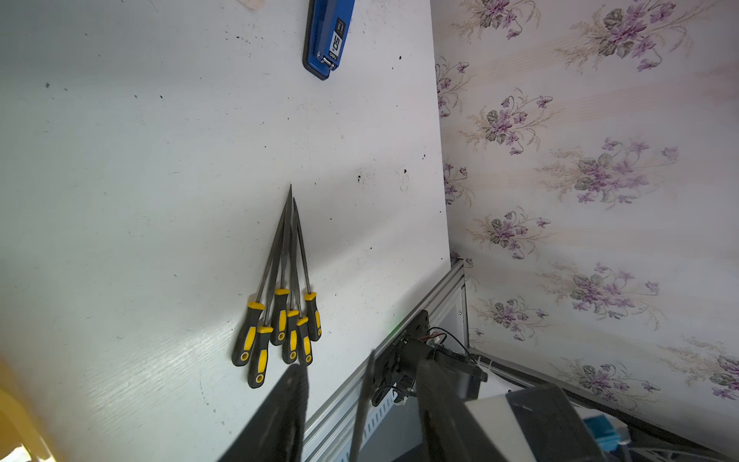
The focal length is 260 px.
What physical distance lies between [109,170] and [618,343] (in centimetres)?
86.4

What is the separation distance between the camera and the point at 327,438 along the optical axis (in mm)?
388

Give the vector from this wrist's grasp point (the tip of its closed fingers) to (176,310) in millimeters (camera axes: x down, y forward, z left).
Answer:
(20, 141, 172)

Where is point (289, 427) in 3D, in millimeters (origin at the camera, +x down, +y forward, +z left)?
(54, 75, 22)

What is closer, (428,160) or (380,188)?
(380,188)

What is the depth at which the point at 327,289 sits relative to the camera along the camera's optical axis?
1.209 ft

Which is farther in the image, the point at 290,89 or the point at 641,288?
the point at 641,288

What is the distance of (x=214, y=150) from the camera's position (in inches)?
9.85

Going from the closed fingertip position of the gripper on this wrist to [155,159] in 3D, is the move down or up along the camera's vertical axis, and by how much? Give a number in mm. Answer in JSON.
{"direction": "up", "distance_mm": 104}

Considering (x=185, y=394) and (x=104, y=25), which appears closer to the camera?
(x=104, y=25)

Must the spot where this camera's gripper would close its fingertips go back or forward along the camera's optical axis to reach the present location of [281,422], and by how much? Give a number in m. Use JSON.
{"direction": "back", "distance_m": 0.027}

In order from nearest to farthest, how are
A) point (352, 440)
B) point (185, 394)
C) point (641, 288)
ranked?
point (185, 394) → point (352, 440) → point (641, 288)

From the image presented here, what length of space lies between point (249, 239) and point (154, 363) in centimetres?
12.9

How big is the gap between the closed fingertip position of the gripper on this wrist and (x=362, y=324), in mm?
350

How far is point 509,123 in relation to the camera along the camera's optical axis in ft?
1.843

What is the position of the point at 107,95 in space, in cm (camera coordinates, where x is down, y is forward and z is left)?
(-9.3, 19.4, 19.4)

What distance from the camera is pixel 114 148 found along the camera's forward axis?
200mm

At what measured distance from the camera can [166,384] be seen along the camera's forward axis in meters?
0.234

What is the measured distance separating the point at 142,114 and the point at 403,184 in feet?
1.239

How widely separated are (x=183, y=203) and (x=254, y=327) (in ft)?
0.449

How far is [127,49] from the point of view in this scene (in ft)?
0.659

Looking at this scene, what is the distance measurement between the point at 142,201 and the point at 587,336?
824 millimetres

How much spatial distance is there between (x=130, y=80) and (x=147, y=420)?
267mm

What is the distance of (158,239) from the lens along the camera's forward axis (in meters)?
0.223

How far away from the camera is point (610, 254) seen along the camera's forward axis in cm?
51.8

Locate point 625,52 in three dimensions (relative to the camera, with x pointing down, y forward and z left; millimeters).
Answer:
(-271, 427, -430)

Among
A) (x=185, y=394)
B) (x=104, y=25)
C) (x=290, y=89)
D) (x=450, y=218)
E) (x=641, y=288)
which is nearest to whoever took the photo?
(x=104, y=25)
